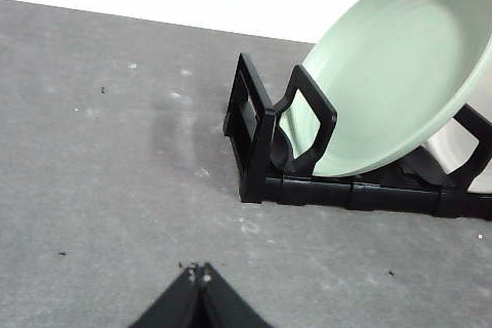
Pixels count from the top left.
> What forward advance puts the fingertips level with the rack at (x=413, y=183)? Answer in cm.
26.5cm
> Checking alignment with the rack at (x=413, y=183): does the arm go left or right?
Right
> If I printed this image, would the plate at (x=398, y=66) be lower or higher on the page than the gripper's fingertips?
Higher
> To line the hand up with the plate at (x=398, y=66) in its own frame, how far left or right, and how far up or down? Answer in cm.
Right 16.0cm, up 2.9cm
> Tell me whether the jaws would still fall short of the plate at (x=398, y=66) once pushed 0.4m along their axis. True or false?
False
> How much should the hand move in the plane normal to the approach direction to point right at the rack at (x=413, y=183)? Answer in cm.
Right 18.0cm, down 6.6cm
